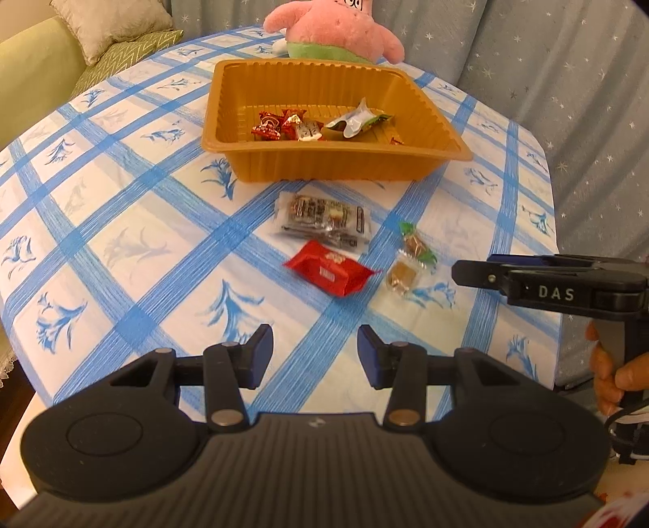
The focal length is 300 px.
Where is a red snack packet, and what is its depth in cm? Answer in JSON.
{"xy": [329, 270], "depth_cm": 22.2}
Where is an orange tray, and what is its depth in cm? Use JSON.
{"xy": [327, 88], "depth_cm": 38.5}
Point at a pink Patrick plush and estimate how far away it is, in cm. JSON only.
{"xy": [336, 30], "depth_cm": 37.5}
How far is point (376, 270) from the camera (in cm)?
26.1
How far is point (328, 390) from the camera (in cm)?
19.7
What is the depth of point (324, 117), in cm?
38.4
